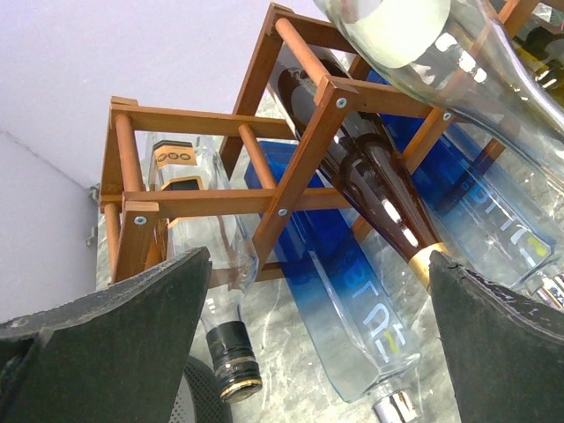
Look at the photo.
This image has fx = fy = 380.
- Ranked by vertical place in the image, with rank 1 nearest the top edge, which of the wine bottle located at (361, 166) or the blue bottle located at (361, 338) has the lower-numbered rank?
= the wine bottle
- Which way should the silver cap located at (390, 405) slide to get closer to the centre of the photo, right or left?
= left
- Taking leftward in the camera view as positive, is the sideways position of the silver cap located at (390, 405) minus that of the gripper positive or negative?
= negative
